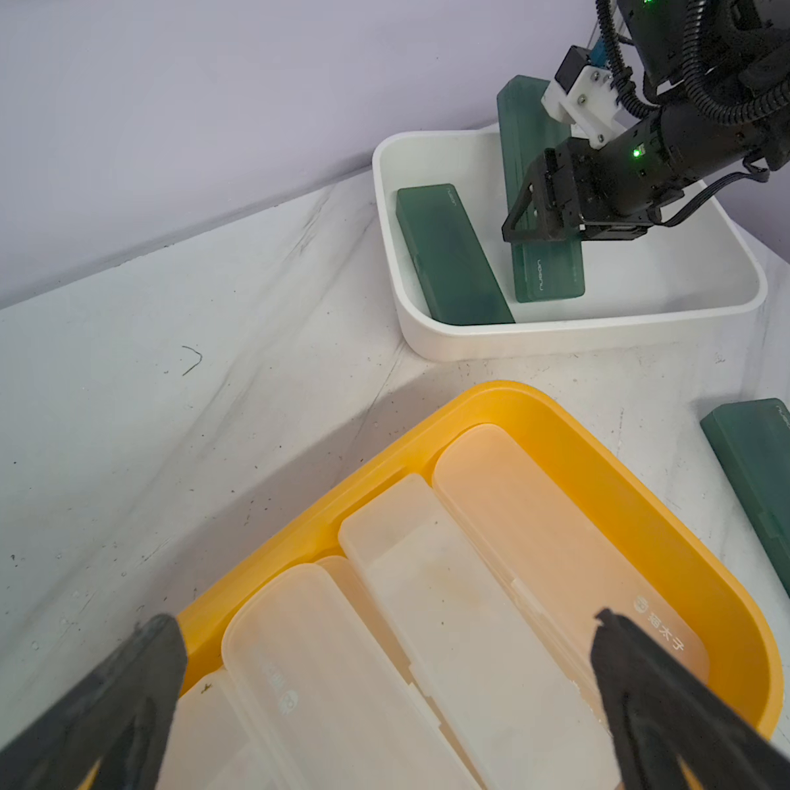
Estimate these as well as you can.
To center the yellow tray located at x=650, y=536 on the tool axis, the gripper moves 17.4 centimeters right and 13.4 centimeters down.
